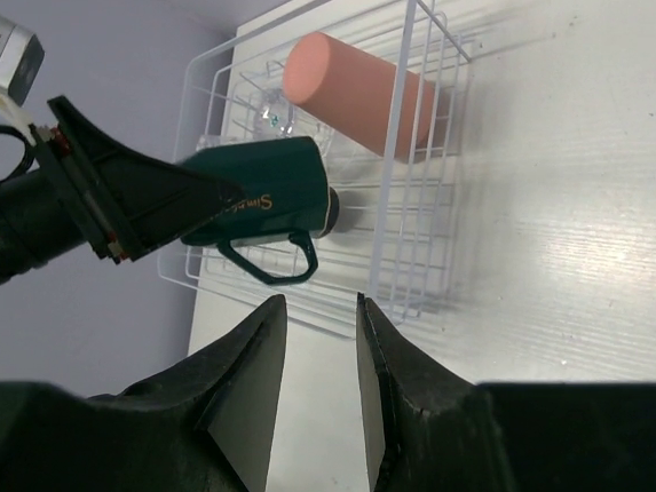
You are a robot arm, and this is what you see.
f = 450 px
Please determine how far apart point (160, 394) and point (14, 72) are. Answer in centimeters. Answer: 27 centimeters
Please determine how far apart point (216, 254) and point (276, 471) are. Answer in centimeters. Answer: 35 centimeters
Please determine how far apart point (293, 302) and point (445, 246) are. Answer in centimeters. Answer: 23 centimeters
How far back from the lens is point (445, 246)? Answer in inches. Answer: 17 inches
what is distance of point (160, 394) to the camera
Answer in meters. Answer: 0.07 meters
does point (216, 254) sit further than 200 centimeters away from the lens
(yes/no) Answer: no
